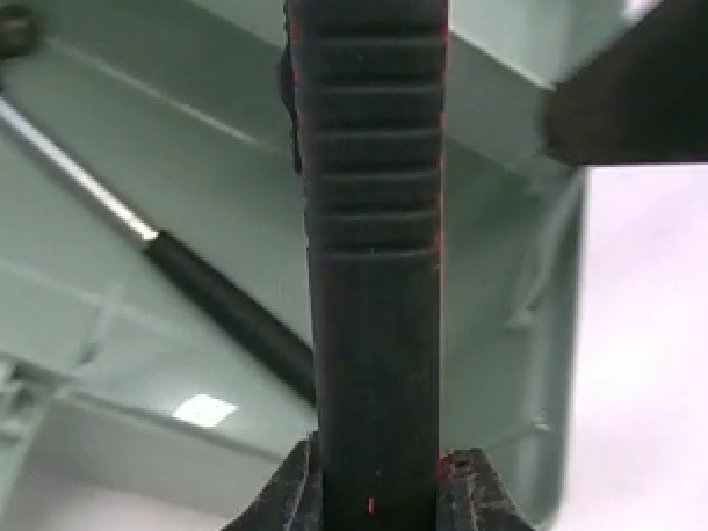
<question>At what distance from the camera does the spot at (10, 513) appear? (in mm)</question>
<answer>330 millimetres</answer>
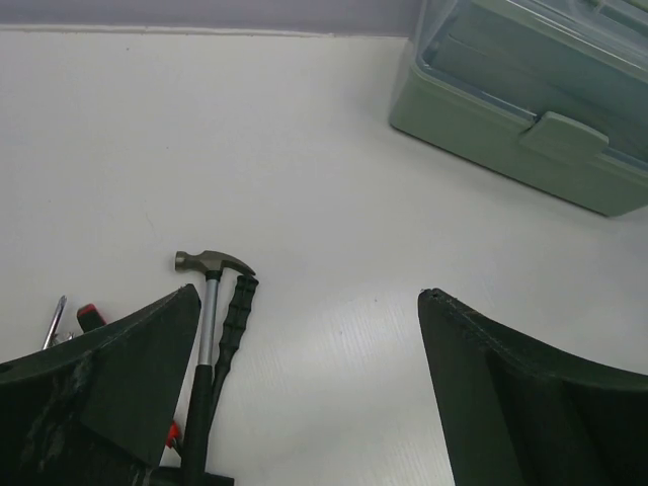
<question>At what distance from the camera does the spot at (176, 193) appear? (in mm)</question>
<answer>441 millimetres</answer>
